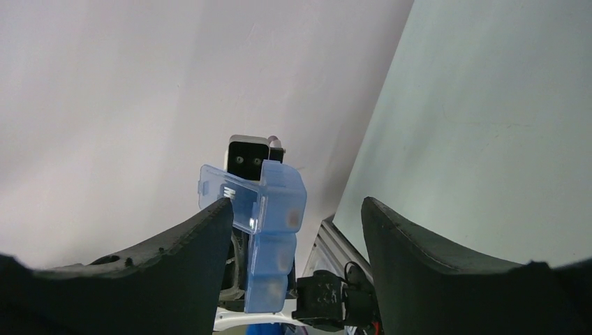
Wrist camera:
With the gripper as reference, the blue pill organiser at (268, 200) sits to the left.
